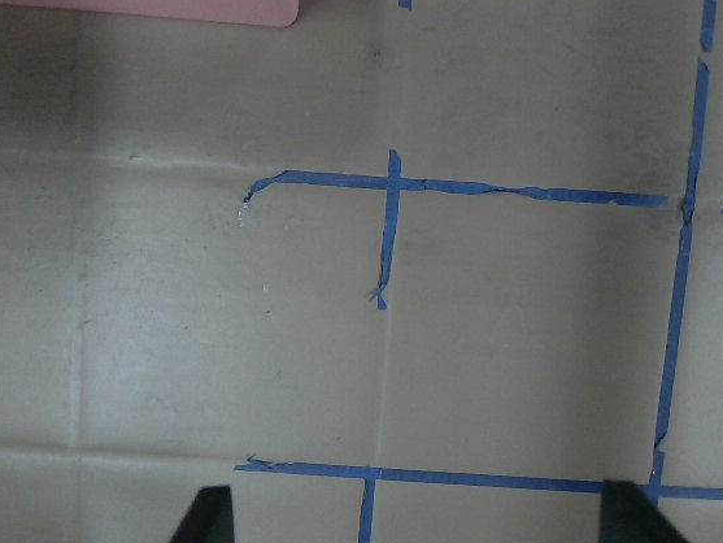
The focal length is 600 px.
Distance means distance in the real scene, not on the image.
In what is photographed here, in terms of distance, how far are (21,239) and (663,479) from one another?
1.855ft

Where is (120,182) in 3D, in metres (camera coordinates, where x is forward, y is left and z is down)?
(0.483, 0.192, -0.071)

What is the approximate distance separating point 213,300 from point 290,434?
12.7 centimetres

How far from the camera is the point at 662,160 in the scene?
1.571 ft

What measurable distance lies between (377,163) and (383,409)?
202 mm

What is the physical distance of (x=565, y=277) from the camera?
1.601 feet

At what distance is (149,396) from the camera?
0.498m

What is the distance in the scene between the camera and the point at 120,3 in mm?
438

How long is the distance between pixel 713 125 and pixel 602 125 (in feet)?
0.290

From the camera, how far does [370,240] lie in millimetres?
486

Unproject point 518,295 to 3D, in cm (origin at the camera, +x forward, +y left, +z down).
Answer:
(48.9, -12.8, 2.0)

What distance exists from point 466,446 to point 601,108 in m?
0.294

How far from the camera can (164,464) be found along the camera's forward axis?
50.3cm

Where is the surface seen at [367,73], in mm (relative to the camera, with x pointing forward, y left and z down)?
(474, -5, -155)

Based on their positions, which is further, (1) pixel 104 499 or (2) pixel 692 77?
(1) pixel 104 499

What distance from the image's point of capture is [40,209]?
48.5 cm

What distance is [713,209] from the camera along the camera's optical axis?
48.2 cm

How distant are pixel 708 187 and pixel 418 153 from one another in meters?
0.234

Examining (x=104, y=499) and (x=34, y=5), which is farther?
(x=104, y=499)

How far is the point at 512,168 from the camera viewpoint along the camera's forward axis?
48.0 centimetres
